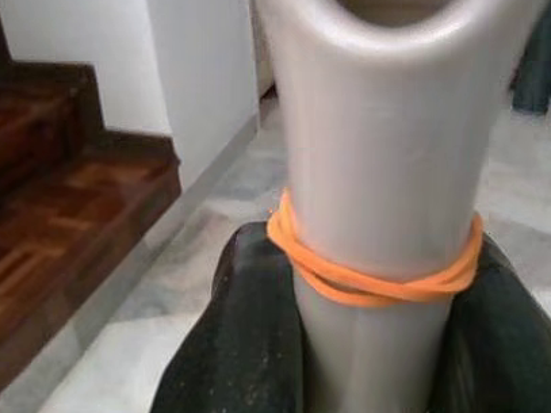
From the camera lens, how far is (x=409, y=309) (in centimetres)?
6.4

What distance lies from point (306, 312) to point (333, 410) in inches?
0.74

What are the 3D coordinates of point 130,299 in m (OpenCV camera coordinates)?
(-0.310, 0.202, 1.214)

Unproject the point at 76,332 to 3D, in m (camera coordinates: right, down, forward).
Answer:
(-0.372, 0.237, 1.064)

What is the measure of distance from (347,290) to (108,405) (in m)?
1.020

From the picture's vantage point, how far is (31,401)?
3.178 ft

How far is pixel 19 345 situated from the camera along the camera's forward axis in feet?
3.060

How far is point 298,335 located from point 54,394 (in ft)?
3.504

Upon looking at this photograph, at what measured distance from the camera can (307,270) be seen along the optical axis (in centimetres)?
6.3

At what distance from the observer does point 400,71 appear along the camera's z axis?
0.075 m

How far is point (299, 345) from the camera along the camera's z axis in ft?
0.223

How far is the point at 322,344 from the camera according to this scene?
69 millimetres

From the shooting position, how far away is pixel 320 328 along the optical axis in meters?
0.067

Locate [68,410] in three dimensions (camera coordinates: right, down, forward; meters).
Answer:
(-0.356, 0.354, 0.978)

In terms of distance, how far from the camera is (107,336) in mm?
1122
